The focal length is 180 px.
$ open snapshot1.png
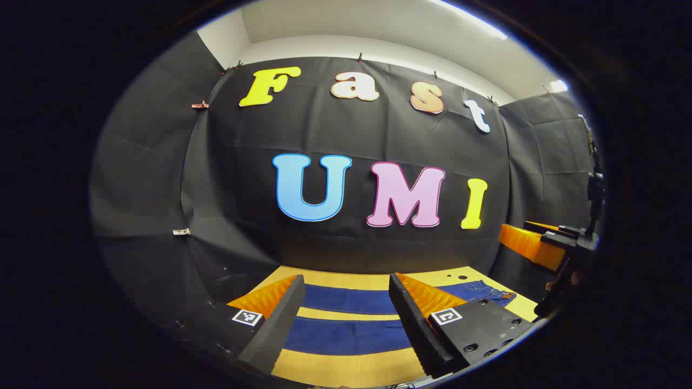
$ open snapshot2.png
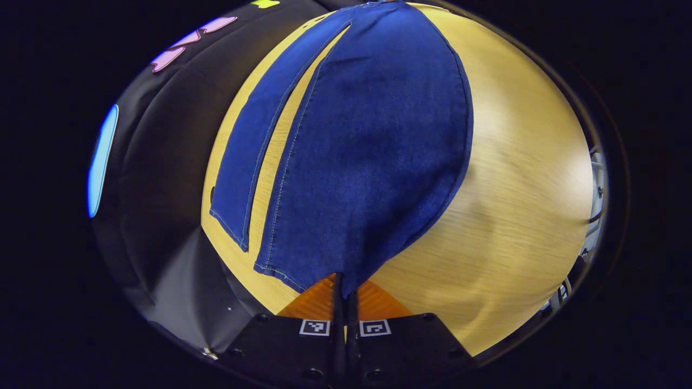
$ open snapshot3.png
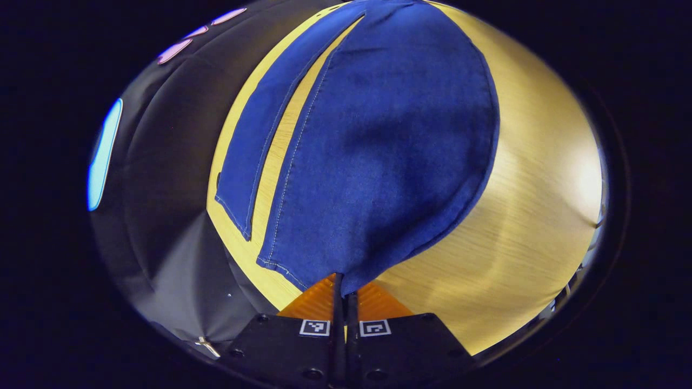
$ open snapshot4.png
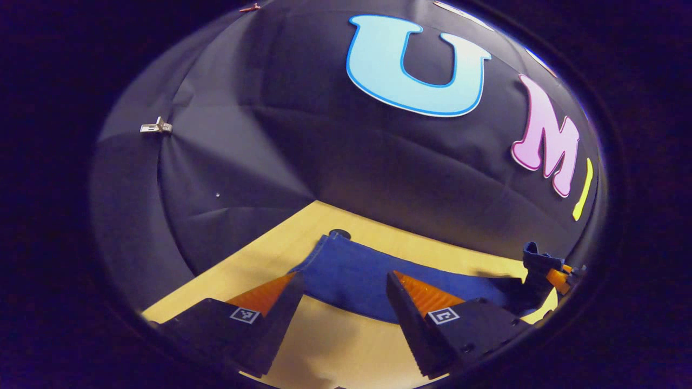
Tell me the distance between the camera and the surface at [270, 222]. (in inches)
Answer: 18.1 inches
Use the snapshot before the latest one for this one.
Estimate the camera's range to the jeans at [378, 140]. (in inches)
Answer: 4.8 inches
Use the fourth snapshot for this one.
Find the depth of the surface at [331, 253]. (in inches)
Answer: 13.1 inches
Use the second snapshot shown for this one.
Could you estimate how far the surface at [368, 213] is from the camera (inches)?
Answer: 5.1 inches
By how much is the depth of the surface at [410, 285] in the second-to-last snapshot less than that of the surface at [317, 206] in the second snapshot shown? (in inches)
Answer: 1.8 inches
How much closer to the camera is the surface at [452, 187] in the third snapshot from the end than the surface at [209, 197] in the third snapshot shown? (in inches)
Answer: 12.5 inches
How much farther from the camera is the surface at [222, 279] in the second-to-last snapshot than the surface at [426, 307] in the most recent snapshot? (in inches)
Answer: 12.6 inches
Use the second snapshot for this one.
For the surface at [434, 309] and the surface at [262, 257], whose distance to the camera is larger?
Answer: the surface at [262, 257]
